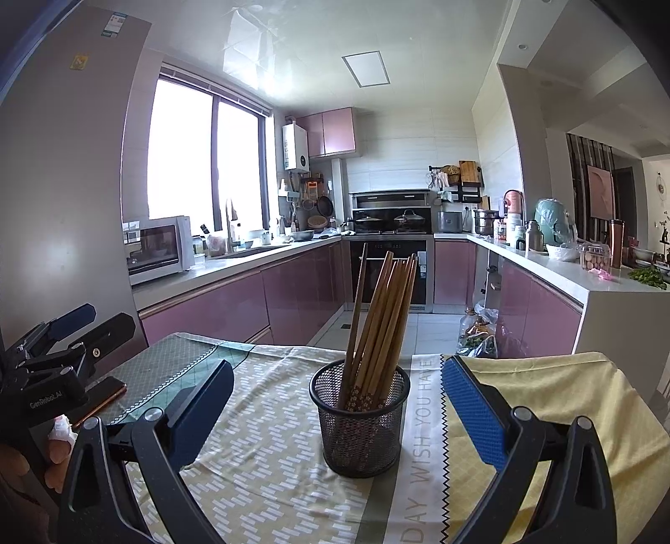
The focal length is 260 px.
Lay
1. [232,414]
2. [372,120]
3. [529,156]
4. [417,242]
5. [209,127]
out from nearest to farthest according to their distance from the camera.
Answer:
[232,414] → [529,156] → [209,127] → [417,242] → [372,120]

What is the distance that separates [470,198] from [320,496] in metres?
2.960

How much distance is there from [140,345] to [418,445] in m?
0.715

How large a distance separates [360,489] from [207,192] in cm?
203.1

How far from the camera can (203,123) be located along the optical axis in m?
1.499

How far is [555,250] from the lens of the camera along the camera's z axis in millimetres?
762

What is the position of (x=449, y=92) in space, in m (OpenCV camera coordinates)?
(1.134, -1.992, 1.837)

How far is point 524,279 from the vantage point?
2.840 feet

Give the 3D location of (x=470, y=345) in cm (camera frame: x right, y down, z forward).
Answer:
(73.8, 30.9, 126.1)

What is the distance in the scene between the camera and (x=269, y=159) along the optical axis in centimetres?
231.8

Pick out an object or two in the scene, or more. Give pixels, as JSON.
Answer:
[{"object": "black mesh holder", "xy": [361, 419]}, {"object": "dark phone", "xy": [100, 396]}]

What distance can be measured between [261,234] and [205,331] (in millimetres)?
1366

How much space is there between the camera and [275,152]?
229.0cm

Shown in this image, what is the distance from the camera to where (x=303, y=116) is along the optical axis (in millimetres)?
2530

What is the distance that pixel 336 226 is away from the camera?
2900 millimetres

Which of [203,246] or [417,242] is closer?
[203,246]

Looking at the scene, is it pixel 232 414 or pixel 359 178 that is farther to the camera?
pixel 359 178

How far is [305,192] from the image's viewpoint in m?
2.797
